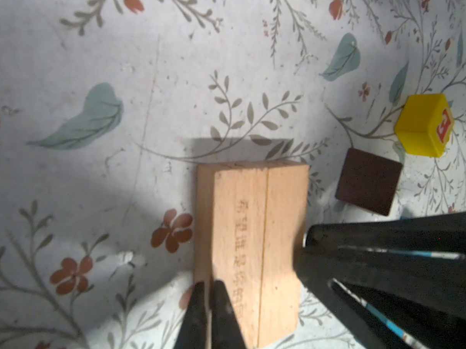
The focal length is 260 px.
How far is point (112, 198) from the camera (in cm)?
8.9
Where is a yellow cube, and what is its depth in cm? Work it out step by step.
Position in the image: (424, 125)
Opposite edges: (398, 120), (452, 127)
Apparent size = √((452 − 398)² + (127 − 120)²) = 54 px
Actual size ≈ 3.5 cm
Distance from the camera = focal length × actual size / apparent size = 260 × 3.5 / 54 = 16.9 cm
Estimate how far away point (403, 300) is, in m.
0.12
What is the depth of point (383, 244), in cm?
11.1
